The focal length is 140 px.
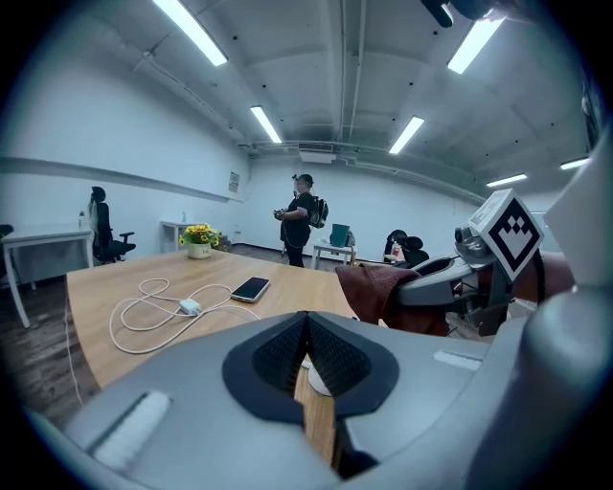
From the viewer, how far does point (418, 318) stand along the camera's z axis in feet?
0.434

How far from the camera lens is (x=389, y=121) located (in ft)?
7.895

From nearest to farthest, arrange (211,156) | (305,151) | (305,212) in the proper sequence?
(305,212) < (211,156) < (305,151)

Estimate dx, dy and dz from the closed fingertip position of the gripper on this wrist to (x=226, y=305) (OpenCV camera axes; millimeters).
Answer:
(-212, 114, 218)

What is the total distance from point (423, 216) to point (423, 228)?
341 millimetres

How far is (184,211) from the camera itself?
2320mm

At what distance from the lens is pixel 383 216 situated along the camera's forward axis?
3.771 m

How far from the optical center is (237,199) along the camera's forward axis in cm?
407.1

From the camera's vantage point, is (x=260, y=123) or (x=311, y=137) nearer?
(x=260, y=123)

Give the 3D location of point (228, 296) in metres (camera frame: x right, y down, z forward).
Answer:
(-0.228, 0.164, 0.383)

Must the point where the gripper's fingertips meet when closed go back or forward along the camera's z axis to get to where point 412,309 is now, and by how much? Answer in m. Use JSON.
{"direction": "forward", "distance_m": 0.033}

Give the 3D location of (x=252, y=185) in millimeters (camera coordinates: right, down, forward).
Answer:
(-1732, -1825, 4395)

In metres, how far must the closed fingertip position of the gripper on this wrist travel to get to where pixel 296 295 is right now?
0.379

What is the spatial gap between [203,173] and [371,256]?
4737 millimetres

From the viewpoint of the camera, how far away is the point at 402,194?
142.88 inches

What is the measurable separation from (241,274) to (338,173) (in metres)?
4.147

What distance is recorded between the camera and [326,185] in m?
4.013

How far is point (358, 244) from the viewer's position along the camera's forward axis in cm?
394.4

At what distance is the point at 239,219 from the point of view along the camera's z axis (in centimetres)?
442.5

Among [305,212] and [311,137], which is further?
[311,137]

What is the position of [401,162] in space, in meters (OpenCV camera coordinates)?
(2.726, -2.238, 3.360)

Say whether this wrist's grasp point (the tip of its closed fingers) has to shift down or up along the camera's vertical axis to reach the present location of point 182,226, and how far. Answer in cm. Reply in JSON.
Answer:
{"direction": "up", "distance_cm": 31.4}

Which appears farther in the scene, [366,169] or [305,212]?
[366,169]

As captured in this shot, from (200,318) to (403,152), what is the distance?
4.484 m

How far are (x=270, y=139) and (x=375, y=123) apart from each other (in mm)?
2753

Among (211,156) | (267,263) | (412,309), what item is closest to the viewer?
(412,309)

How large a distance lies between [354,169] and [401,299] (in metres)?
4.460
